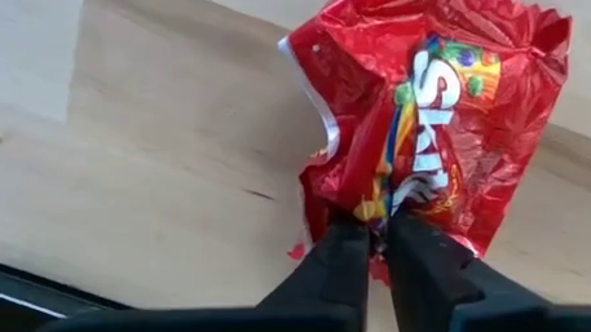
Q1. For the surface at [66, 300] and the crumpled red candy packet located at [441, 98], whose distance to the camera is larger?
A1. surface at [66, 300]

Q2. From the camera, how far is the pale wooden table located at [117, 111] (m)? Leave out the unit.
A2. 0.092

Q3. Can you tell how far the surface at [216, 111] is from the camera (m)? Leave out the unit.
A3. 0.089

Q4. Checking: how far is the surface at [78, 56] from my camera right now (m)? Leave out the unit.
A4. 0.089

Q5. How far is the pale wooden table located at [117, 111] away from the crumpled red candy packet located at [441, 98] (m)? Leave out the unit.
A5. 0.066

